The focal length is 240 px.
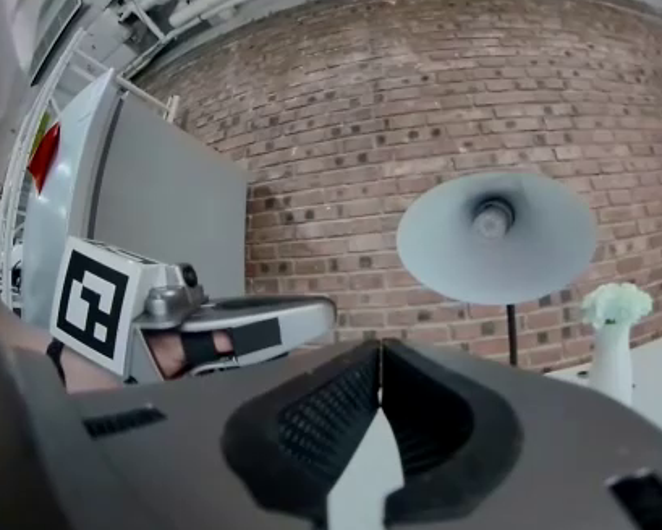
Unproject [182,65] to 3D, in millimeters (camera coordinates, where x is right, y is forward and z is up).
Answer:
(-1056, 1202, 1213)

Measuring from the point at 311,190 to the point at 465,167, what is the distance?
0.53m

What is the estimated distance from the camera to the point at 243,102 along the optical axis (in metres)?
0.97

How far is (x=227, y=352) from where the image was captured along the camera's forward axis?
0.16 metres

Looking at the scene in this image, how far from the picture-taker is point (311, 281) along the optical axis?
83.8cm

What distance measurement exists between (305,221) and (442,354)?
0.79 m

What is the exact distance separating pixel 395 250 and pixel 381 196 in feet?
0.59

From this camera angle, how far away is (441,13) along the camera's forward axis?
25.33 inches

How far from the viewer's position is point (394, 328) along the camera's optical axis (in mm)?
747

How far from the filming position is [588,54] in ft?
1.37

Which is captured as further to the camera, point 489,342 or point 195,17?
point 195,17

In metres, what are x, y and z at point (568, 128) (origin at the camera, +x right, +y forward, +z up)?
(0.818, 0.509, 0.443)

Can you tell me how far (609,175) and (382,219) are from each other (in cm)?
83.9

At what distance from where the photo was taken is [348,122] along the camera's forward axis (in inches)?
31.01

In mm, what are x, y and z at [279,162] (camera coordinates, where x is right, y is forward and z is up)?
(-208, 886, 379)

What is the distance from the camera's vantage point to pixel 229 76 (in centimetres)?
101.9

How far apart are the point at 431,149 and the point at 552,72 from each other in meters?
0.64

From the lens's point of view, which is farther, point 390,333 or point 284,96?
point 284,96

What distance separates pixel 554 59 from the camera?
48.9 centimetres

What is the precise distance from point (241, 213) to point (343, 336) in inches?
20.96
